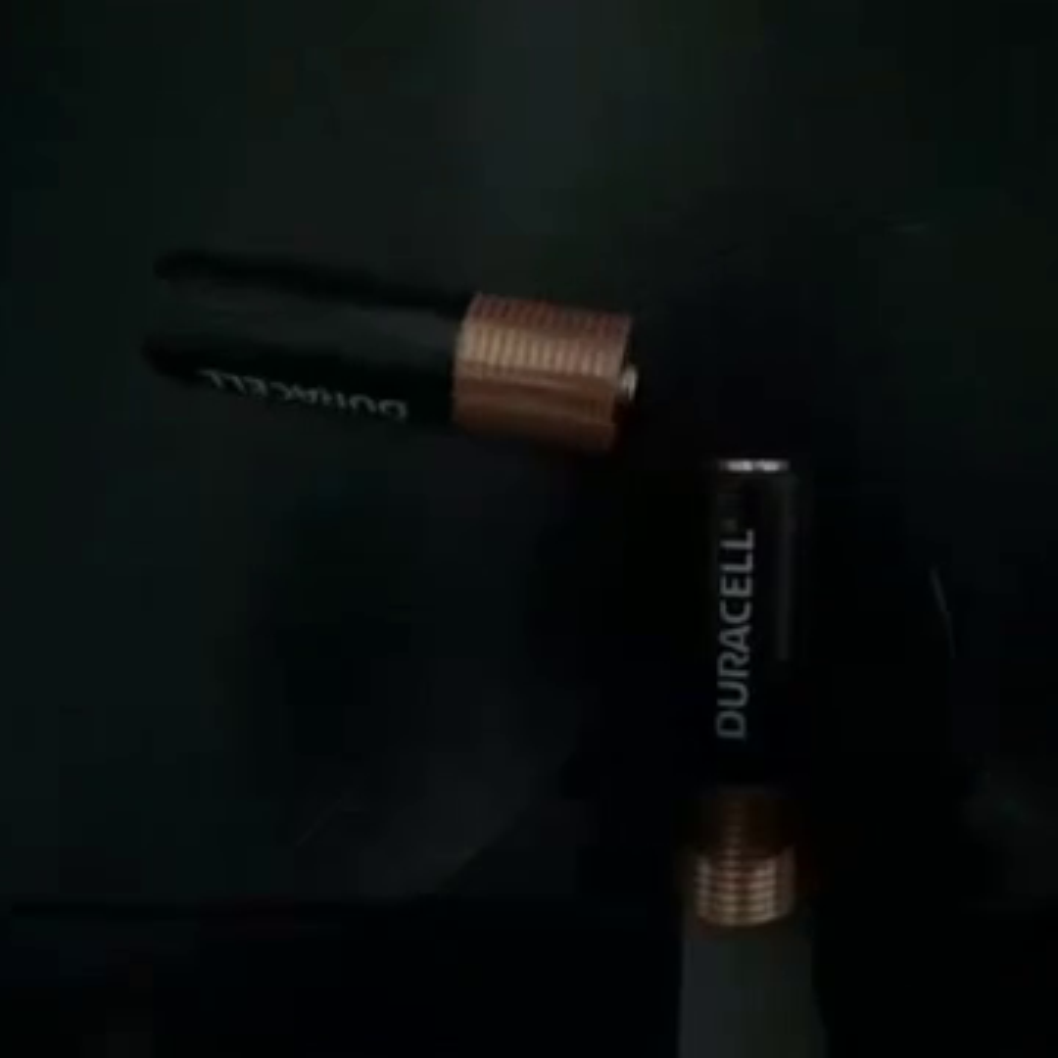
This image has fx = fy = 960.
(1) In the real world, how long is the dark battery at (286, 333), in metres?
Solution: That's around 0.049 m.
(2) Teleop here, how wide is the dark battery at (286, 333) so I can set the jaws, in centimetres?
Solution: About 1.3 cm.
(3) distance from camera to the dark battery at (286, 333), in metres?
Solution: The camera is 0.094 m from the dark battery at (286, 333).
